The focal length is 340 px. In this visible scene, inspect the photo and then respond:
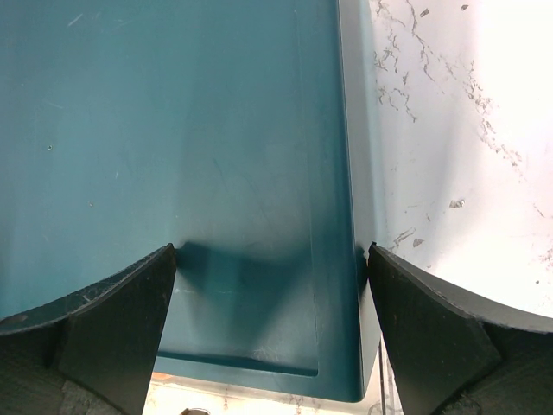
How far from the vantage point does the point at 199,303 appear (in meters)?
0.15

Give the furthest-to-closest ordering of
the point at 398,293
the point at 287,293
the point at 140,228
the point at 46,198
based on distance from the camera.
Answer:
the point at 46,198, the point at 140,228, the point at 287,293, the point at 398,293

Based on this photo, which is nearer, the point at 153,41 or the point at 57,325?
the point at 57,325

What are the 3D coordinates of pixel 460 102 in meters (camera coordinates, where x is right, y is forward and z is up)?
(0.139, 0.251, 0.079)

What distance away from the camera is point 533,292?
9.15 inches

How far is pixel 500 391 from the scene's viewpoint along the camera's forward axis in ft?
0.21

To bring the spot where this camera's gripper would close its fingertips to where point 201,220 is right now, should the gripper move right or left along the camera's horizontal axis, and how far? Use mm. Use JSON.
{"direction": "left", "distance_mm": 31}

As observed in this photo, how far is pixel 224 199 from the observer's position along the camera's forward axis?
0.15 metres

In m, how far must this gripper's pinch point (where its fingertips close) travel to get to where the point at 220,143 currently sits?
0.05

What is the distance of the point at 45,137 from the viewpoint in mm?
198

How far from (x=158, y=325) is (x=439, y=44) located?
0.899ft

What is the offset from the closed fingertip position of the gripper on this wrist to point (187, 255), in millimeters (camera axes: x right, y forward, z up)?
(-39, 8, -1)

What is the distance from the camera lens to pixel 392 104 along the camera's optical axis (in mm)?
270

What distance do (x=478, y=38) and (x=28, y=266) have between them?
1.121 ft

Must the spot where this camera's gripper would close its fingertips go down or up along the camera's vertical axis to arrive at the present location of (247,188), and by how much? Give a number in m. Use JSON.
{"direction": "up", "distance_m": 0.029}

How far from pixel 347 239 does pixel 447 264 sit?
16.8 centimetres

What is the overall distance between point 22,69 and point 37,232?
4.08 inches

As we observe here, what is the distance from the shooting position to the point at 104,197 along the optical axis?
179 millimetres

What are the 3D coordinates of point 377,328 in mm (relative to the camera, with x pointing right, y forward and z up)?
(47, 153, -55)

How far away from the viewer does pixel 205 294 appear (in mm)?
152

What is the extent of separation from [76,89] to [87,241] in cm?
8.7

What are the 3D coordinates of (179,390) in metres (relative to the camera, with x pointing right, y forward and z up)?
(-0.098, 0.345, -0.187)

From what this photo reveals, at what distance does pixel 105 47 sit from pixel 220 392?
305 mm

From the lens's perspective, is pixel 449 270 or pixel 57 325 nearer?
pixel 57 325

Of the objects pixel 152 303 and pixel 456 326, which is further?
pixel 152 303

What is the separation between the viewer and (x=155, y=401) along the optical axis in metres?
0.36

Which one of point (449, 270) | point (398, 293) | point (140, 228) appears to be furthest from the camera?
point (449, 270)
